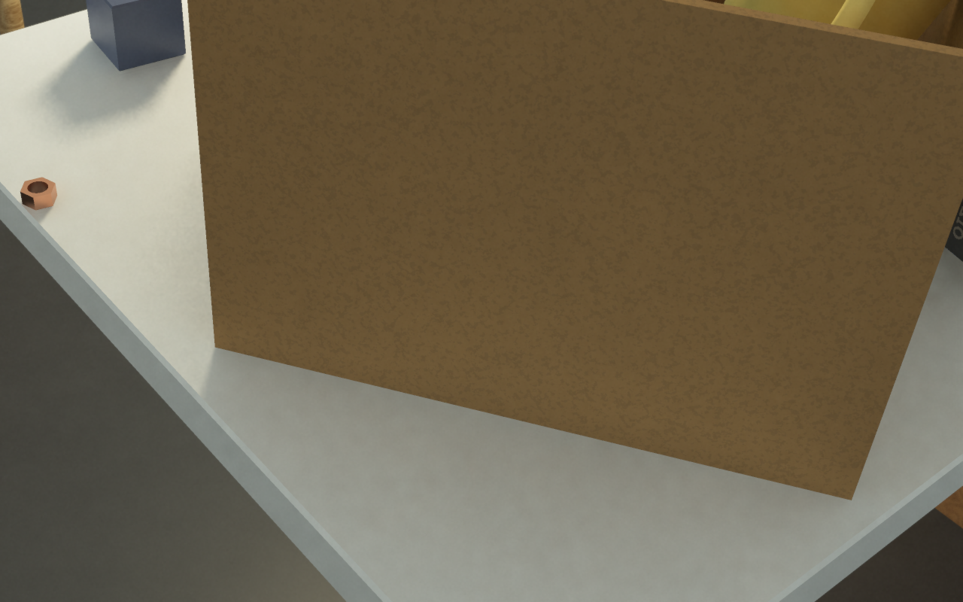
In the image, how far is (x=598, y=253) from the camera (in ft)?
1.818

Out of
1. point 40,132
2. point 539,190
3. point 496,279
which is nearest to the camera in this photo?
point 539,190

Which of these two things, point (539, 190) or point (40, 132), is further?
point (40, 132)

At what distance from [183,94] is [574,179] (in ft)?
1.172

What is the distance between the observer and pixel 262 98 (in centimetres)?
55.0

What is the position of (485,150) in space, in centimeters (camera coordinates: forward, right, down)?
(53.7, 0.2, -5.9)

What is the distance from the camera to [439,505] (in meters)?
0.584

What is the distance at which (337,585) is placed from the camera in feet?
1.897

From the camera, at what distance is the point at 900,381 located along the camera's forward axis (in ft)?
2.176

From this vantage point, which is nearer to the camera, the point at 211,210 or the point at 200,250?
the point at 211,210

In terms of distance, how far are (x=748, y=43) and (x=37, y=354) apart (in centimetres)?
119.7

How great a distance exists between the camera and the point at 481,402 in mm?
625

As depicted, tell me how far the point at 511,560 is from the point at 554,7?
225mm

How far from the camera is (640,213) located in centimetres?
53.7

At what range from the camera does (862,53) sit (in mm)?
471

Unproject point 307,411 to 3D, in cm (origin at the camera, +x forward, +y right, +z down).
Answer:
(62.1, -7.9, 5.0)

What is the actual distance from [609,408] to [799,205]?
0.454 ft

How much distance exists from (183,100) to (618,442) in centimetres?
35.3

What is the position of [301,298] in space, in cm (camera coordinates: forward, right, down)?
(61.4, -8.1, -0.1)

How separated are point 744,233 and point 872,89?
7.8 centimetres

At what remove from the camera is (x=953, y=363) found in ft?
2.218

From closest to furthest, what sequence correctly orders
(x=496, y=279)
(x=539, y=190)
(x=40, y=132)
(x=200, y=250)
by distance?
1. (x=539, y=190)
2. (x=496, y=279)
3. (x=200, y=250)
4. (x=40, y=132)
